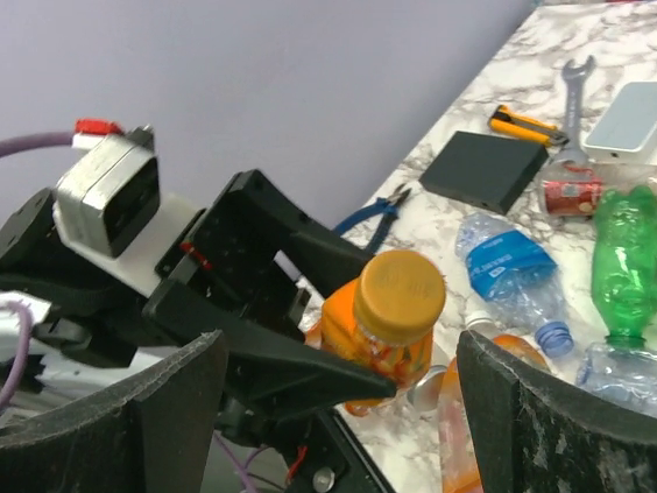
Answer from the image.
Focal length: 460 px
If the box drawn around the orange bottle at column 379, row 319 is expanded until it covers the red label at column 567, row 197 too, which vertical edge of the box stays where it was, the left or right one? left
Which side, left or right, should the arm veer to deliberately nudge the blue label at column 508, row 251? right
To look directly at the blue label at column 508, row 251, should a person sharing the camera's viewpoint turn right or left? right
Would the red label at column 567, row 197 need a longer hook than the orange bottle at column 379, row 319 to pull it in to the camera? yes
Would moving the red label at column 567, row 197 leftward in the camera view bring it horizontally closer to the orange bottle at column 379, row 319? yes
